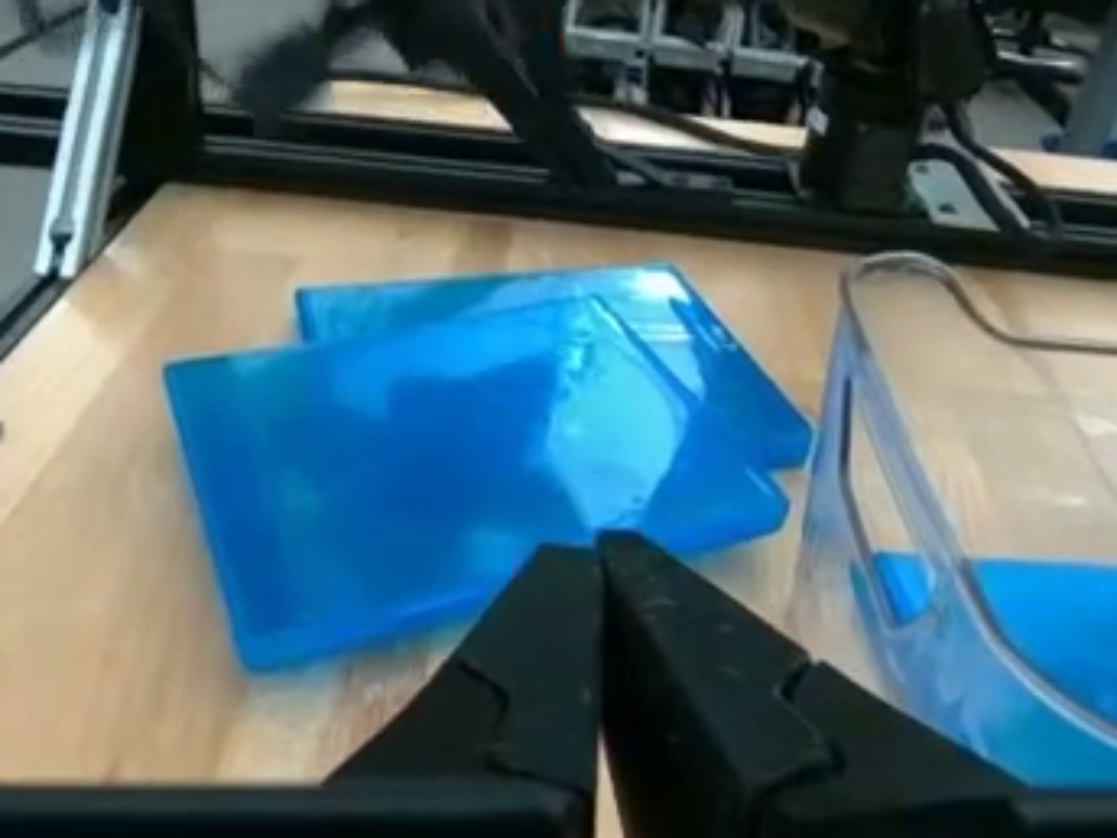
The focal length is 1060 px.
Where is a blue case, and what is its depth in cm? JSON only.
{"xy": [417, 449], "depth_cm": 35.8}
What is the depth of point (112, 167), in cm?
48.0
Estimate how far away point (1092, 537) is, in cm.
35.6
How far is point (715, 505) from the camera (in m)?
0.342
